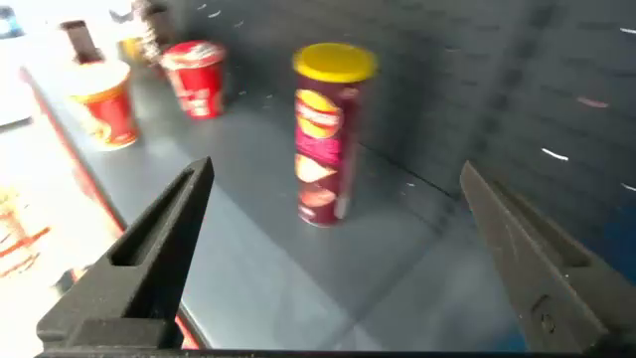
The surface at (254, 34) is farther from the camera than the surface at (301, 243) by 5.0 in.
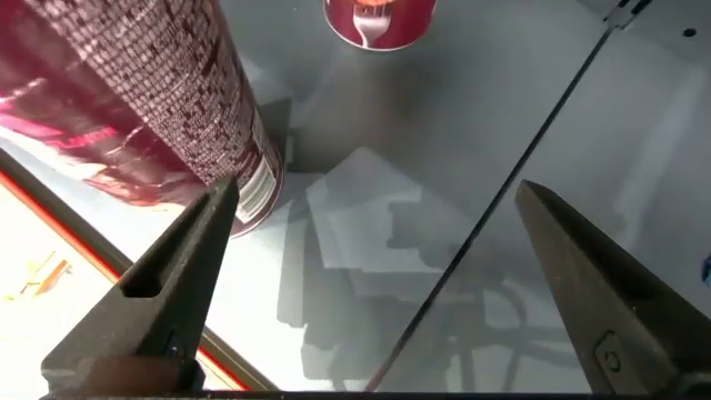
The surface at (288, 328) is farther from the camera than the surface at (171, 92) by 3.5 in.
